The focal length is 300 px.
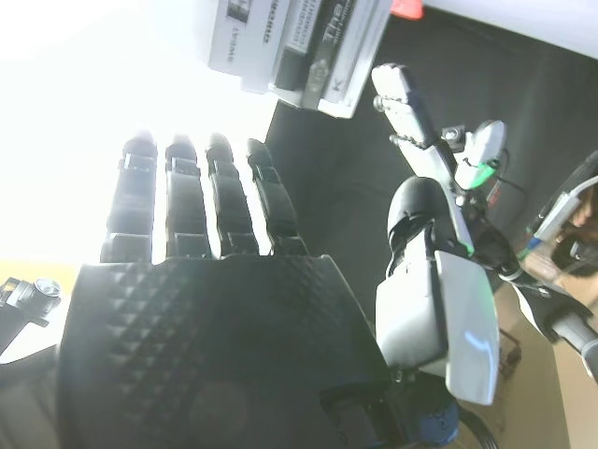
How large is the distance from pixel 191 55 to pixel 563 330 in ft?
2.29

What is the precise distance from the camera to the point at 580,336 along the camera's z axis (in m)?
0.49

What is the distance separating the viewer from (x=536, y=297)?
0.53m

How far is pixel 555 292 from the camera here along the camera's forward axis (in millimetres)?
527

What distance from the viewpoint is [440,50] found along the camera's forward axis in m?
0.75

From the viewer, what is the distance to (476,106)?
2.568 feet

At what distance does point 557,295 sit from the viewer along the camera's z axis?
0.53m

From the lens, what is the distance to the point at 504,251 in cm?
51.6

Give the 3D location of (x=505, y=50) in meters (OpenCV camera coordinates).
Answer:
(0.513, -0.477, 0.706)

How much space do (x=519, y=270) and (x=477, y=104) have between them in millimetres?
501

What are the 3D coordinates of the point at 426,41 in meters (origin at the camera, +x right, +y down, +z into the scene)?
(0.327, -0.518, 0.746)

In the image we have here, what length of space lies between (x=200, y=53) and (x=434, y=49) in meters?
0.80

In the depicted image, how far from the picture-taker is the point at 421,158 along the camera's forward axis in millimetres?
408

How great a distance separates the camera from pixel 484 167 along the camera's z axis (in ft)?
1.18

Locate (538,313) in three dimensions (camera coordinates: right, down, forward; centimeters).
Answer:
(44.9, 13.7, 53.8)

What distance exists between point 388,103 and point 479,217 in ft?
0.83
